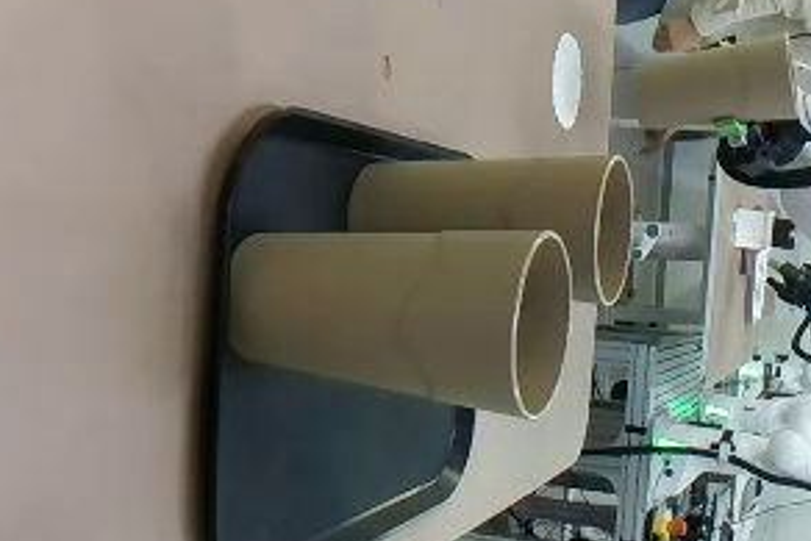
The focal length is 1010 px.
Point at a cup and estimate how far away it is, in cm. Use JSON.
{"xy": [456, 317], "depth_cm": 42.7}
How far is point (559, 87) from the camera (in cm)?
97.7
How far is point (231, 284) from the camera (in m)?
0.481
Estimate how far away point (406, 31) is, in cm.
65.7
